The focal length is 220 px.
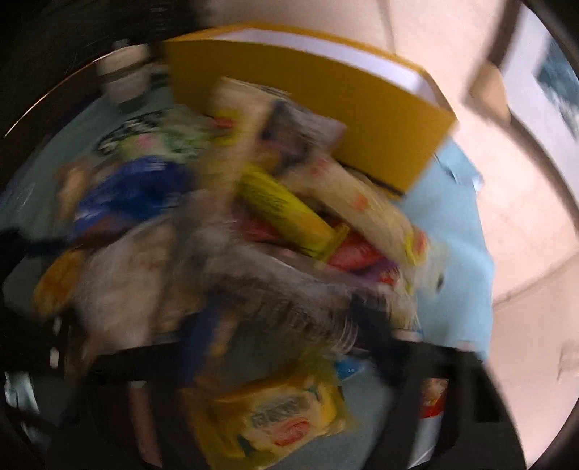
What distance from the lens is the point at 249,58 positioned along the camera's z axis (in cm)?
15.6

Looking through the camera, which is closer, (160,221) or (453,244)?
(160,221)

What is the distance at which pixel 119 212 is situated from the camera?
0.371 feet

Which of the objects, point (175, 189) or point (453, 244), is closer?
point (175, 189)

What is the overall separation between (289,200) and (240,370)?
0.388 feet

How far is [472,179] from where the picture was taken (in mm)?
281

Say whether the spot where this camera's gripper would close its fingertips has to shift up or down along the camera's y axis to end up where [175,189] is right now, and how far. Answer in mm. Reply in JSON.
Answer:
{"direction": "up", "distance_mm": 67}

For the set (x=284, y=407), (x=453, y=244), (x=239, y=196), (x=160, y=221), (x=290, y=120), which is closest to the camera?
(x=284, y=407)

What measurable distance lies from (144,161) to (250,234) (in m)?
0.09

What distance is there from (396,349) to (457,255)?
0.653 ft

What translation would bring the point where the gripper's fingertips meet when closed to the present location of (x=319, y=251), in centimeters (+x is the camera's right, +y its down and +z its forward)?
(2.0, -2.7, 1.0)

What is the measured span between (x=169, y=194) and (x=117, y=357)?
10.4 cm

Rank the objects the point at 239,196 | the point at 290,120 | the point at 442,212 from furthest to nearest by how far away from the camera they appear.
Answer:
the point at 442,212 → the point at 290,120 → the point at 239,196

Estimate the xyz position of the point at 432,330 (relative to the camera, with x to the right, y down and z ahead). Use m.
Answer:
(0.129, 0.083, 0.152)

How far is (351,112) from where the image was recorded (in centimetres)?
16.6

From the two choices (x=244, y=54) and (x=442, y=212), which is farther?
(x=442, y=212)

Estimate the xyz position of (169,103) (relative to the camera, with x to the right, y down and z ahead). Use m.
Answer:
(-0.190, -0.217, 0.276)

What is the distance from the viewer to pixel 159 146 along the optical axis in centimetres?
18.2

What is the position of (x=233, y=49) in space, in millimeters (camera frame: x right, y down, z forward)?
(-51, -180, 151)

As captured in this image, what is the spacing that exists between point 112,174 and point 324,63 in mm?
181

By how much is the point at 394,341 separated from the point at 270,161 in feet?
0.56

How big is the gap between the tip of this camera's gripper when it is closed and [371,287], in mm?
55

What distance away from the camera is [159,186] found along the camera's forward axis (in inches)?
4.83

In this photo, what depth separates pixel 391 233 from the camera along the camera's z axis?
13.1cm

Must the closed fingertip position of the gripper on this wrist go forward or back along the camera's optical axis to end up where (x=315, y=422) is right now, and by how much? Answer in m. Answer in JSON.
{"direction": "back", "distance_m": 0.047}

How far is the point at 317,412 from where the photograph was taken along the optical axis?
0.09 m

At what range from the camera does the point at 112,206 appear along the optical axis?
110 millimetres
